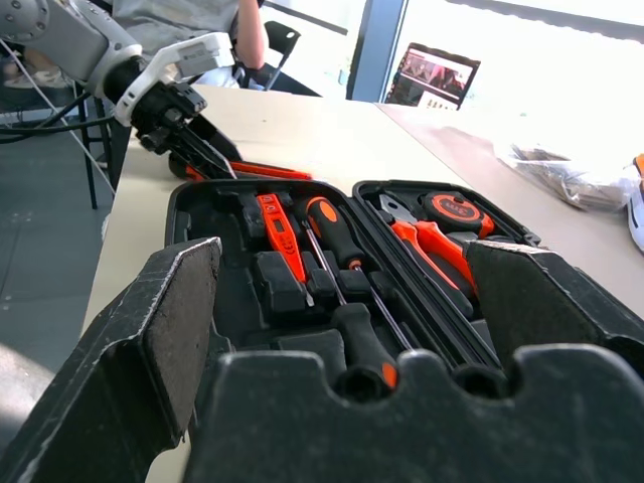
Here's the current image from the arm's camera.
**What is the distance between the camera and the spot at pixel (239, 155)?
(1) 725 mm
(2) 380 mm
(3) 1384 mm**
(2) 380 mm

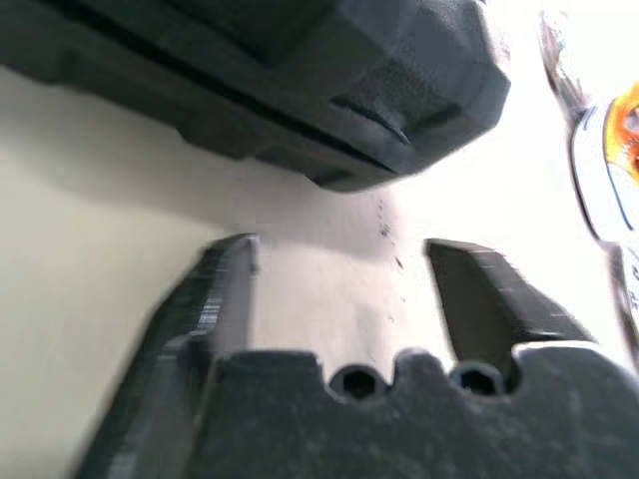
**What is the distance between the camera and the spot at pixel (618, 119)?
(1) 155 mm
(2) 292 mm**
(2) 292 mm

